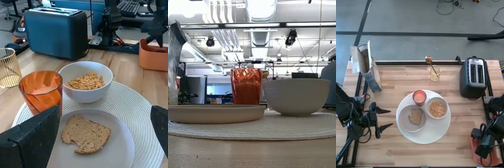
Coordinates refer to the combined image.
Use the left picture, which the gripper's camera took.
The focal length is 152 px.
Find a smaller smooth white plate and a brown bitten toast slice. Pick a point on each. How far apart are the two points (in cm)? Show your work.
Smaller smooth white plate: pixel (121, 139), depth ≈ 32.2 cm
Brown bitten toast slice: pixel (85, 133), depth ≈ 32.8 cm
Offset across the image ≈ 7.9 cm
Depth offset = 32.8 − 32.2 = 0.6 cm
Distance = √(offset across the image² + depth offset²) = √(7.9² + 0.6²) = 7.9 cm
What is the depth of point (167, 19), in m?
0.465
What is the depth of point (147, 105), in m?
0.420
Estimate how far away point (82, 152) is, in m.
0.295
